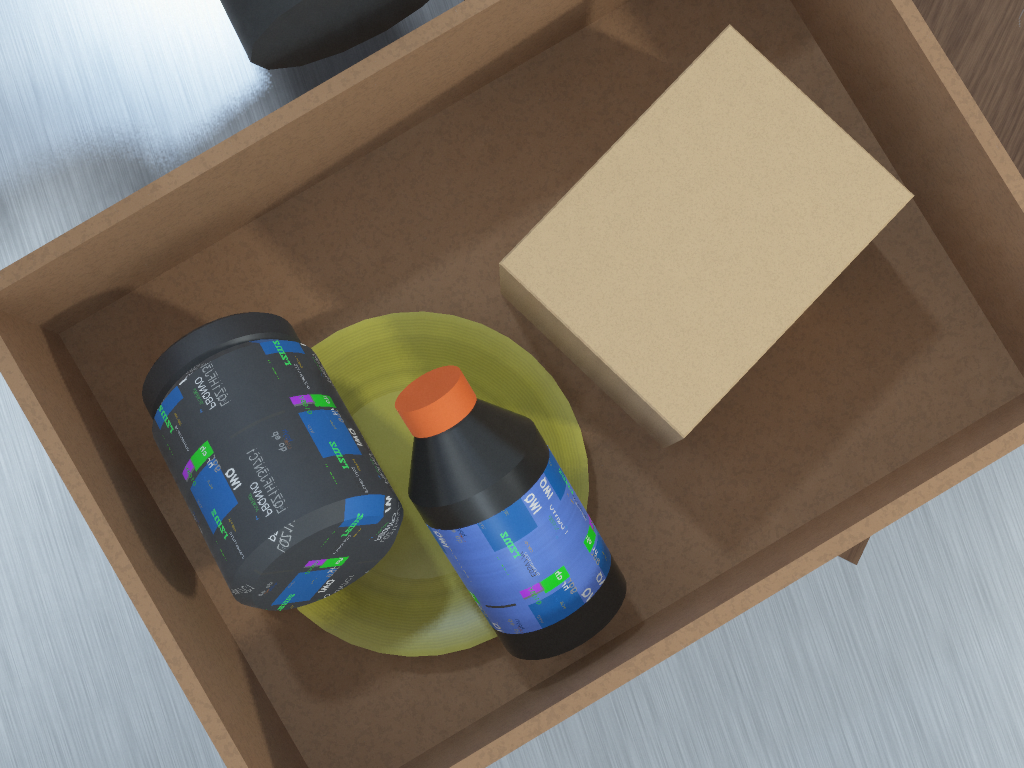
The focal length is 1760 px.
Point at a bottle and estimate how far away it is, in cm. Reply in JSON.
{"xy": [507, 518], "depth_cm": 69.3}
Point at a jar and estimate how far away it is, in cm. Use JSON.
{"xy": [269, 461], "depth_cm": 68.9}
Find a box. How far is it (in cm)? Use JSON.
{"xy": [699, 237], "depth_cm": 70.6}
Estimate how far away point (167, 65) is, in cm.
81.4
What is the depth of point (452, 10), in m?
0.69
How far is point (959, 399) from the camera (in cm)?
79.7
